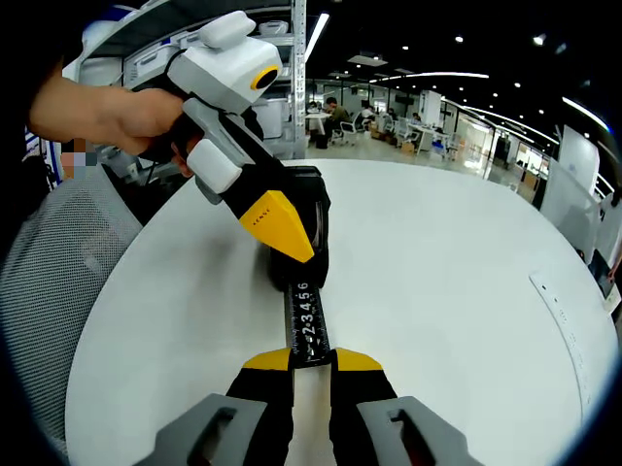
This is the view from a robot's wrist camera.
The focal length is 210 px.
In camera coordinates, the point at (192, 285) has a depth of 167 millimetres.
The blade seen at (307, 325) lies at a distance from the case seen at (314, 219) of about 73 millimetres.
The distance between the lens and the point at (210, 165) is 102 millimetres.
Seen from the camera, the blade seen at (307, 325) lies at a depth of 122 millimetres.
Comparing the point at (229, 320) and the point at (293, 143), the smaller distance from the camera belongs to the point at (229, 320).
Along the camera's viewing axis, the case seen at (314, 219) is 147 millimetres out.
